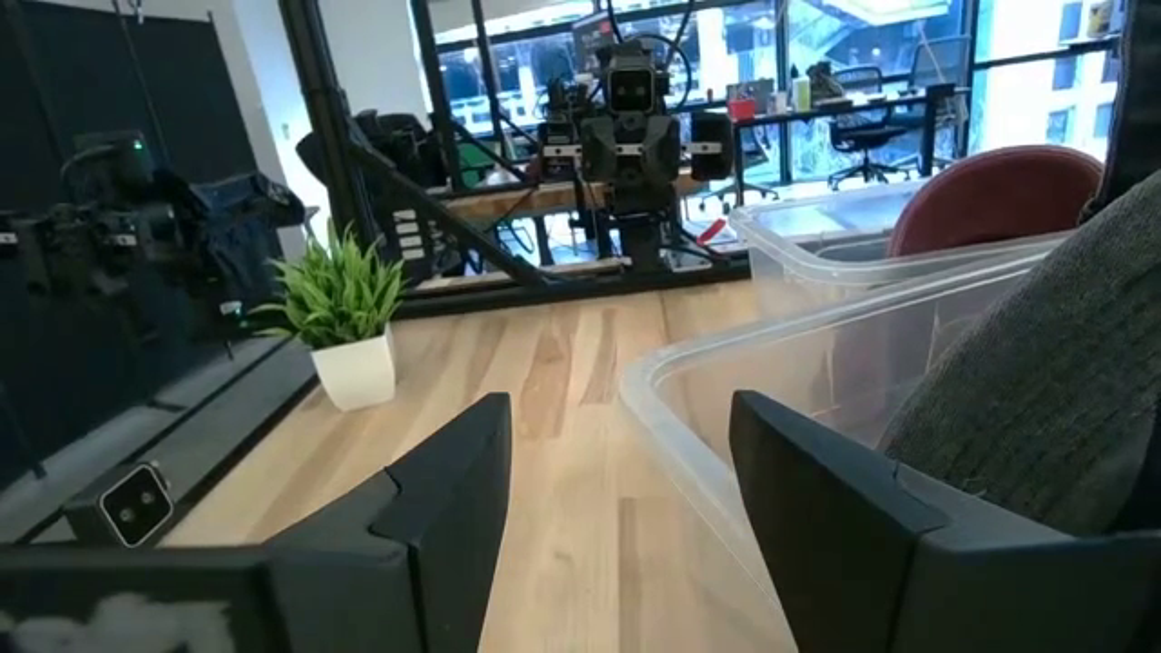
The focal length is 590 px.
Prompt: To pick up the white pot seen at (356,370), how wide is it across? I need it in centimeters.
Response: roughly 6.5 centimetres

